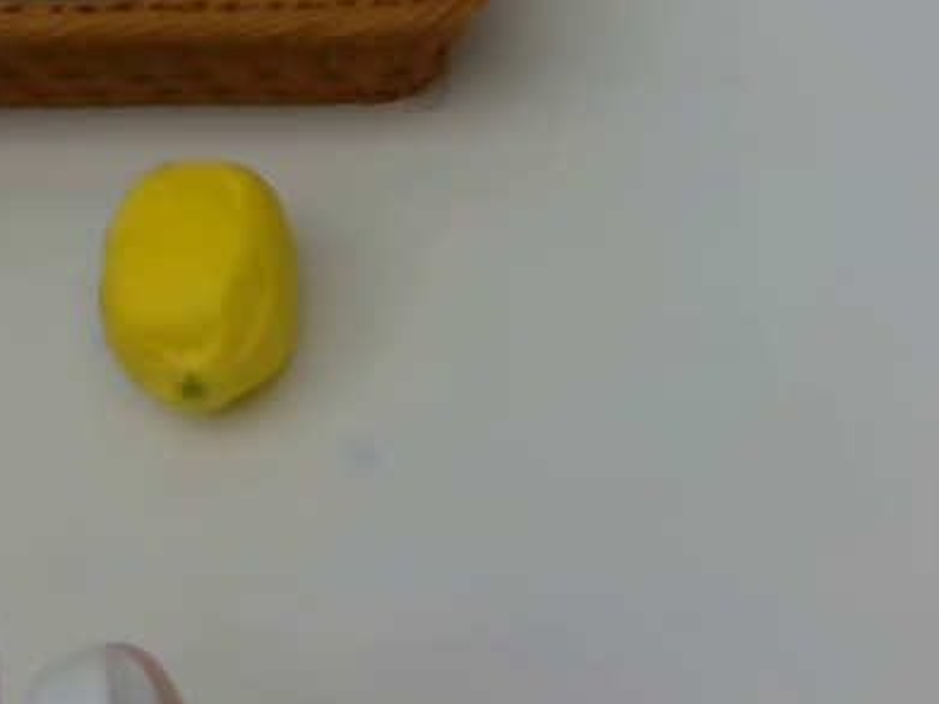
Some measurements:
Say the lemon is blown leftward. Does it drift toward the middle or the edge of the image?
the edge
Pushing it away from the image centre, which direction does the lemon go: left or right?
left
